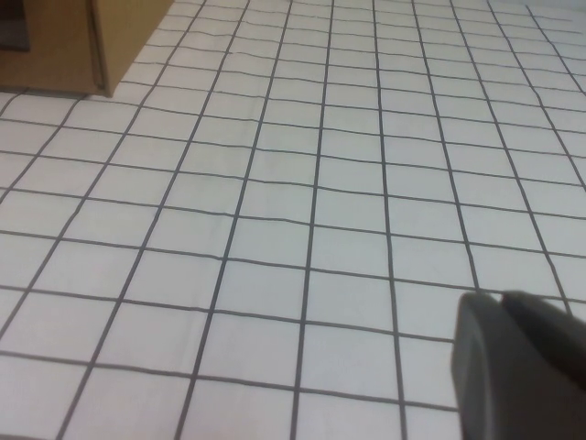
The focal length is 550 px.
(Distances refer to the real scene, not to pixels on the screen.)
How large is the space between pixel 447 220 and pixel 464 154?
8.5cm

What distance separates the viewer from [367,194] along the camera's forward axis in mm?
370

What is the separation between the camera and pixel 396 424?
243 millimetres

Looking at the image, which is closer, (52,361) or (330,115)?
(52,361)

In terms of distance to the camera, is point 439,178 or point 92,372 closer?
point 92,372

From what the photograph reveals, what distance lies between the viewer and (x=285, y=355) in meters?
0.266

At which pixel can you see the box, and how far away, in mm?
(119, 36), 453 mm

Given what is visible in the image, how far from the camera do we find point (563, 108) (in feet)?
1.591

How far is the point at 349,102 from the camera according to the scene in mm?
467

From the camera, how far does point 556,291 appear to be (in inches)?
12.34

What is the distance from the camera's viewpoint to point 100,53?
422 millimetres

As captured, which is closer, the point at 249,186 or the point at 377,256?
the point at 377,256

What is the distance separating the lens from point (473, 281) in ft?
1.031

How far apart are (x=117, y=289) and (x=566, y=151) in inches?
13.68

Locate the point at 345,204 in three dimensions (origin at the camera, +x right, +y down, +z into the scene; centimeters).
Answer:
(3.9, -1.4, 36.0)

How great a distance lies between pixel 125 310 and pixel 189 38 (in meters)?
0.344

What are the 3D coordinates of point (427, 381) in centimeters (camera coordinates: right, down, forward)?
(6.6, 7.3, 26.1)

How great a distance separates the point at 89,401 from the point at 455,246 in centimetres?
22.0
